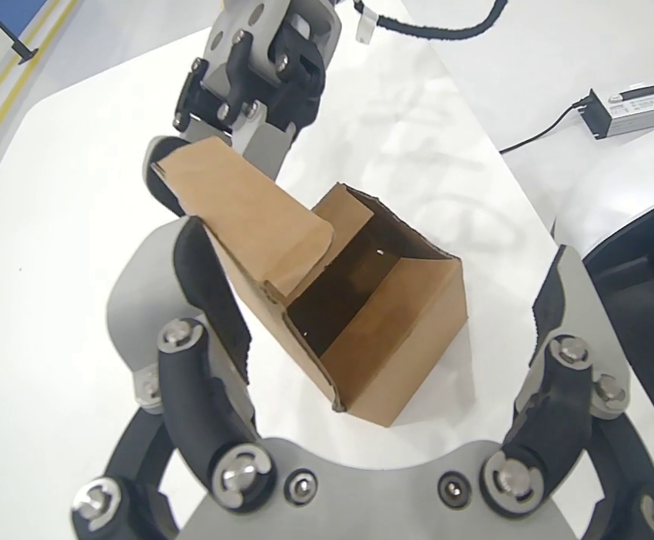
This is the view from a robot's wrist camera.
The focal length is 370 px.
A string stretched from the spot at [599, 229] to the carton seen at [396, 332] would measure 49.7 cm.
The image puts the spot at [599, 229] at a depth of 48.5 cm.
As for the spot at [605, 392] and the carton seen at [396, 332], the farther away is the carton seen at [396, 332].
